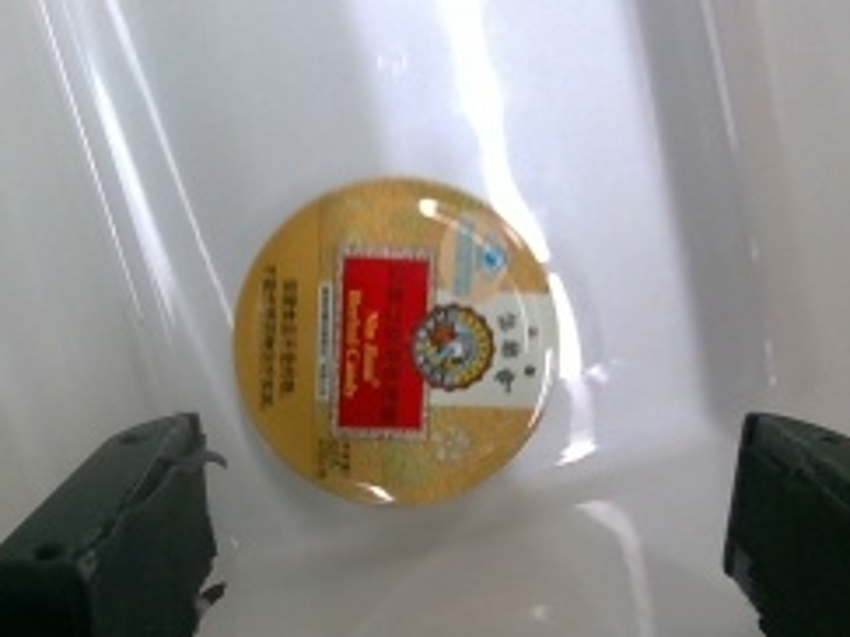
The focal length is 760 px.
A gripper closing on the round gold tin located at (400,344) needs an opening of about 0.066 m.
